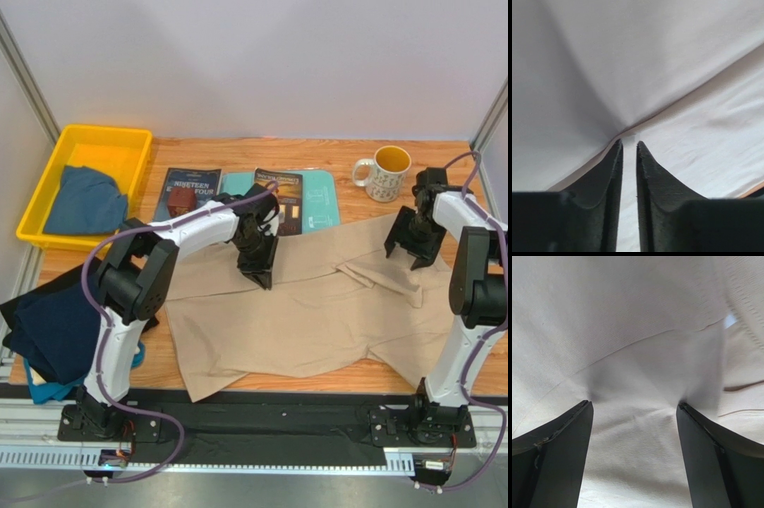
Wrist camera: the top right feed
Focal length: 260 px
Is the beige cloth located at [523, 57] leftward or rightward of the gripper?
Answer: Left.
